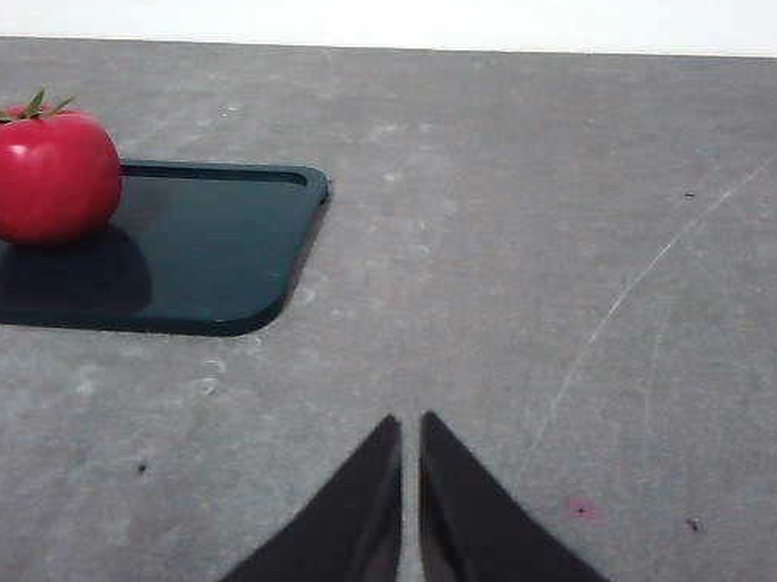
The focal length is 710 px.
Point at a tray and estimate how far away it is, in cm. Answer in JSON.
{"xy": [200, 250], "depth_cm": 38.1}
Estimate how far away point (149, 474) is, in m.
0.26
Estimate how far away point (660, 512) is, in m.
0.25
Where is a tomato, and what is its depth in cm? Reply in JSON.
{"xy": [36, 171], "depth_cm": 34.2}
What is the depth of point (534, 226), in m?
0.41
